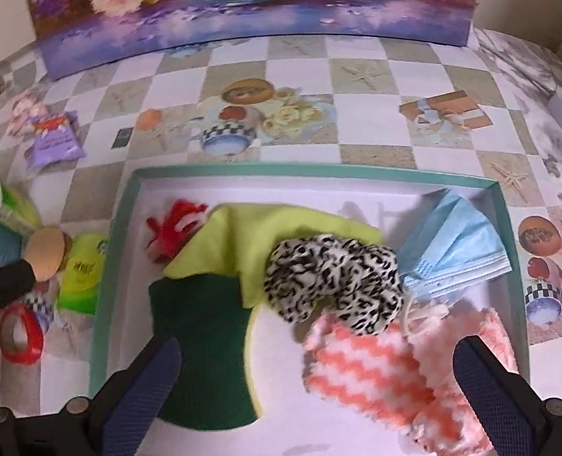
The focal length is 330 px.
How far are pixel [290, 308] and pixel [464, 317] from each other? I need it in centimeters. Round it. 12 centimeters
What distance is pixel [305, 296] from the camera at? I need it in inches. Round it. 7 inches
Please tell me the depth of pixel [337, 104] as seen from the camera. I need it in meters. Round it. 0.29 meters
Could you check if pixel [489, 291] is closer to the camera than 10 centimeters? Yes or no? no
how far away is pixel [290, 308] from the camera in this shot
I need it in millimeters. 184 millimeters
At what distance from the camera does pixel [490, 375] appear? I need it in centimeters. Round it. 7 centimeters
